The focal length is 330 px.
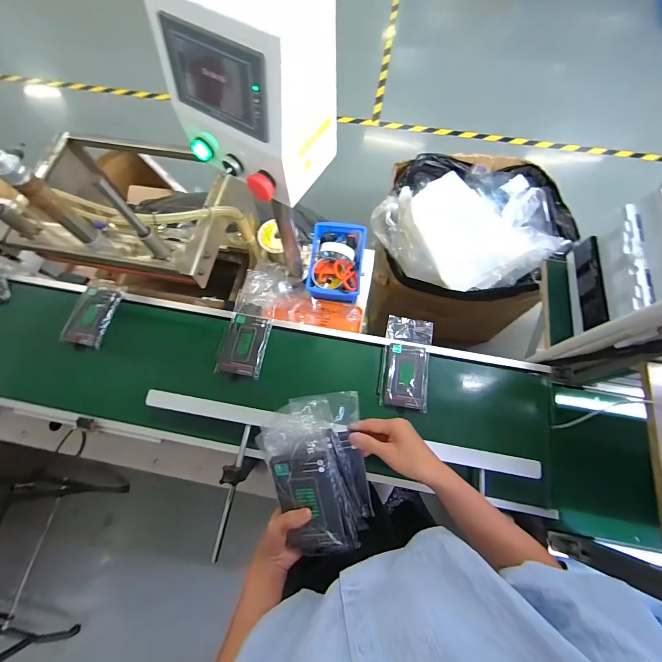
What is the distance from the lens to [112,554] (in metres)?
1.258

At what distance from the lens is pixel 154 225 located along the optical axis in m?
0.554

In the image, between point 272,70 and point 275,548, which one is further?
point 275,548

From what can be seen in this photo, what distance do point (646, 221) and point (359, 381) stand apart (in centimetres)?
63.3

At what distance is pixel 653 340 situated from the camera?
544 millimetres

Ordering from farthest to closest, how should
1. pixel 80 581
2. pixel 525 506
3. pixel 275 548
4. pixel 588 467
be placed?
pixel 80 581
pixel 588 467
pixel 525 506
pixel 275 548

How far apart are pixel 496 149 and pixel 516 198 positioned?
3.384 feet

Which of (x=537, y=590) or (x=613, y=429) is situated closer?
(x=537, y=590)

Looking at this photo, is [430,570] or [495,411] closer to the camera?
[430,570]

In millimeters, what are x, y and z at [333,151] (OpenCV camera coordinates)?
(3, -266, 492)

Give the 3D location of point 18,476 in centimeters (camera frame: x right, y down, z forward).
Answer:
(-118.9, 55.4, 126.2)

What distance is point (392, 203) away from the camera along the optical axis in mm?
1040

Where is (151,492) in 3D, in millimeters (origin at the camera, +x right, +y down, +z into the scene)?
(-746, 669, 1375)

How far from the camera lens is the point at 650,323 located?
0.546 m

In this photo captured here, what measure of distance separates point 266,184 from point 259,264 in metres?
0.445

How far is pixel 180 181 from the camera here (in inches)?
60.34

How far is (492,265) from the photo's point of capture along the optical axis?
1092 mm

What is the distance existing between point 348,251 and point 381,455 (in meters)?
0.516

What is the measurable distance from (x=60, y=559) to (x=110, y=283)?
108.3cm

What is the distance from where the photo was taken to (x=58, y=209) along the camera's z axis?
50.7 cm

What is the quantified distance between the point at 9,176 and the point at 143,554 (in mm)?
1412

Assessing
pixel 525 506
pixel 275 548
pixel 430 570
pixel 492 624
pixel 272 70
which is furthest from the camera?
pixel 525 506

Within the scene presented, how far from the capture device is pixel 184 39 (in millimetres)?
354
